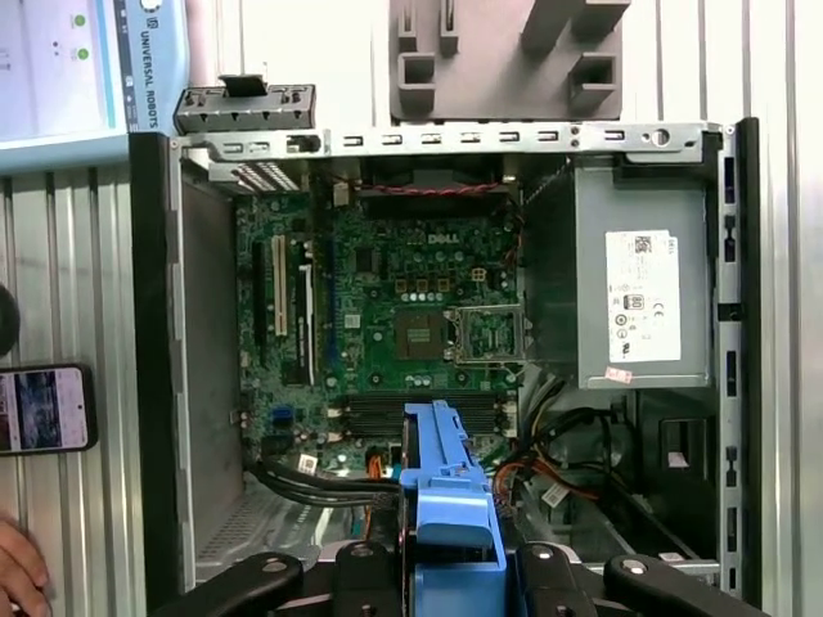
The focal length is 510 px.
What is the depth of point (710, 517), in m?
0.306
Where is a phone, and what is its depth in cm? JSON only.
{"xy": [45, 409], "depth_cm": 45.2}
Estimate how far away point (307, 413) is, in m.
0.445
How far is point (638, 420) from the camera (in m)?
0.448
